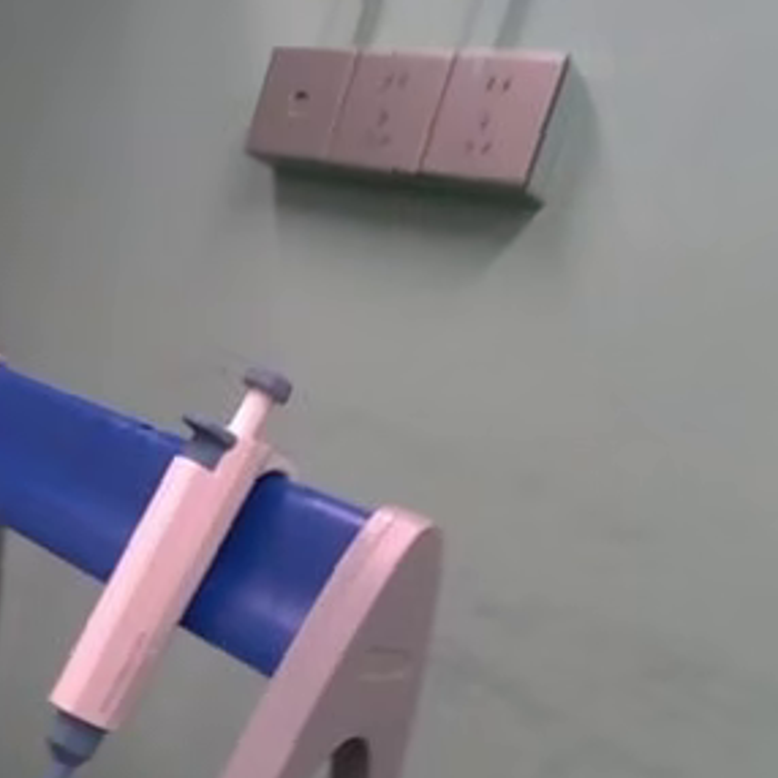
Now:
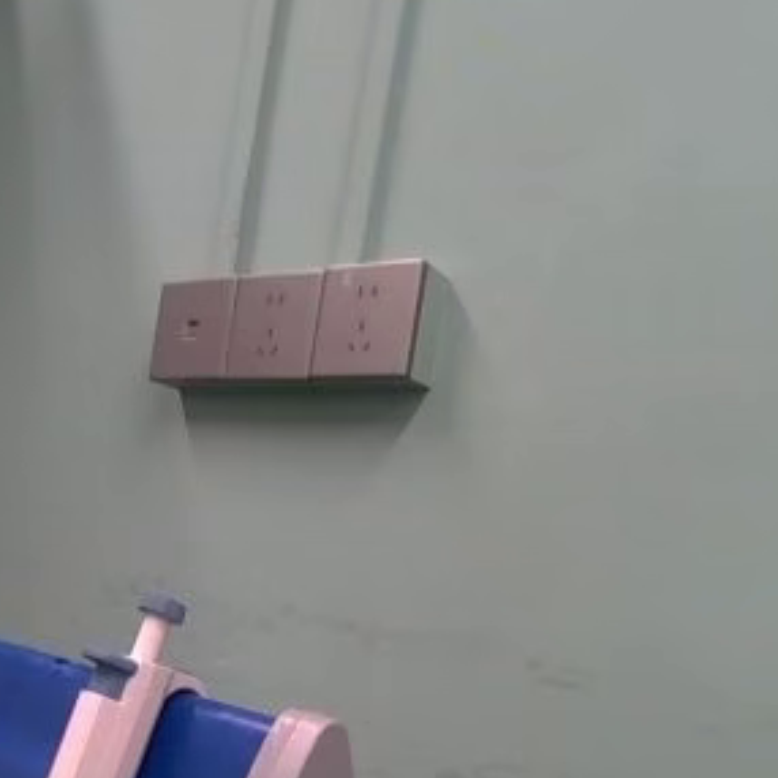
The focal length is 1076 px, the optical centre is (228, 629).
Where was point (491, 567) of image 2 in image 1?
[574, 402]
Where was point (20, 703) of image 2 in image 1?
[99, 463]
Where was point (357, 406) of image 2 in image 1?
[463, 211]
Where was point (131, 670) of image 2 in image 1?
[230, 443]
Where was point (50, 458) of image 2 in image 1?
[125, 224]
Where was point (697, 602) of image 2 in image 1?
out of view
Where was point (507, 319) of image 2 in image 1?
[643, 136]
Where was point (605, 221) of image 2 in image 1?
[775, 37]
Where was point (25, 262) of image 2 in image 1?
[124, 1]
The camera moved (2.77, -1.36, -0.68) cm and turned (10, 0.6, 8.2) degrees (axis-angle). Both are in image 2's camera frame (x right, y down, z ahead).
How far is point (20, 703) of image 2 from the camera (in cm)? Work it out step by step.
Match in image 1: (99, 463)
Lens distortion: small
Without the rotation = (99, 463) rotated by (-10, -0.6, -8.2) degrees = (80, 672)
Parallax in x = 80 - 20 = 60 px
Pixels from centre = 80 - 228 = -148 px
Depth = (focal length * move right - pixels from centre * move ahead) / parallax = (1076 * 2.77 - (-148) * (-0.68)) / 60 = (2980.52 - 100.64) / 60 = 2879.88 / 60 = 48.0 cm
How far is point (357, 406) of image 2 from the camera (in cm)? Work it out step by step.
Match in image 1: (463, 211)
Lens distortion: small
Without the rotation = (463, 211) rotated by (-10, -0.6, -8.2) degrees = (394, 389)
Parallax in x = 394 - 357 = 37 px
Pixels from centre = 394 - 228 = 166 px
Depth = (focal length * move right - pixels from centre * move ahead) / parallax = (1076 * 2.77 - 166 * (-0.68)) / 37 = (2980.52 - (-112.88)) / 37 = 3093.4 / 37 = 83.6 cm
